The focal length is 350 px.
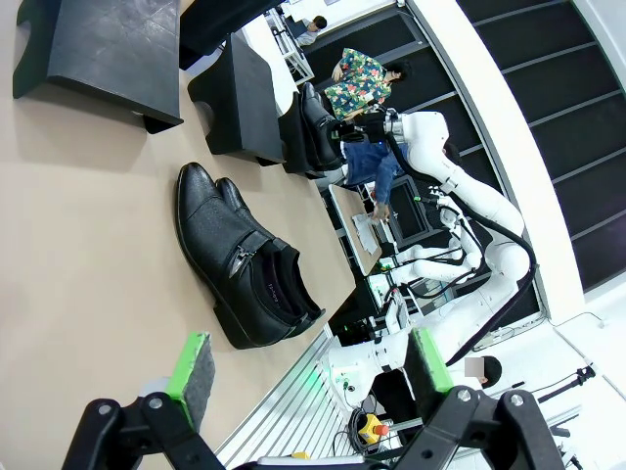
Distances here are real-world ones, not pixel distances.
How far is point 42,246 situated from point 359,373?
1.000 metres

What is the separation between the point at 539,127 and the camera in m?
3.691

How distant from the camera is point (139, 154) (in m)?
0.440

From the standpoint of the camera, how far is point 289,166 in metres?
1.019

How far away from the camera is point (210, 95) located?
2.001 ft

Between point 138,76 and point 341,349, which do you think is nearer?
point 138,76

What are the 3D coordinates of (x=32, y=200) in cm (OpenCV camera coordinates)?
(-24.5, -3.8, 25.1)

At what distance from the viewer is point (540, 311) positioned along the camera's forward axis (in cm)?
414.6

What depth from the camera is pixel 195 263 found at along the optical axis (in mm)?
450

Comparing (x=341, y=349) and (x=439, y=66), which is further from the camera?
(x=439, y=66)

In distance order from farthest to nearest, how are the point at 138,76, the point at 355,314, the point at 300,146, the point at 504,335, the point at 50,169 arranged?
the point at 504,335 → the point at 355,314 → the point at 300,146 → the point at 138,76 → the point at 50,169

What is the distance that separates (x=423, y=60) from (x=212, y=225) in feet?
15.469

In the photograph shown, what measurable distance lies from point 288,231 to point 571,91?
4812 mm

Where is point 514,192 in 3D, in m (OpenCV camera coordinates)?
(2.636, -0.633, 3.911)

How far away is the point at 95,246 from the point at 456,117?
473.8 centimetres

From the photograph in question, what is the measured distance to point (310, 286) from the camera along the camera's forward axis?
2.951ft

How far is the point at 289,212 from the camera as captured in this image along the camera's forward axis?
942mm

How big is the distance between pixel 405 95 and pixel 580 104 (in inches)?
97.80

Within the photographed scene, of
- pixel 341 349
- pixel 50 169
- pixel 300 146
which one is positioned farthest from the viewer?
pixel 341 349

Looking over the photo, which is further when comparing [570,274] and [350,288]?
[570,274]

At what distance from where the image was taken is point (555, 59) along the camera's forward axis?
344.6cm

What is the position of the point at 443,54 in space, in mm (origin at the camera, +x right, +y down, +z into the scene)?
(1807, -2465, 3962)

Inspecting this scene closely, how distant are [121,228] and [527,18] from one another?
213.45 inches
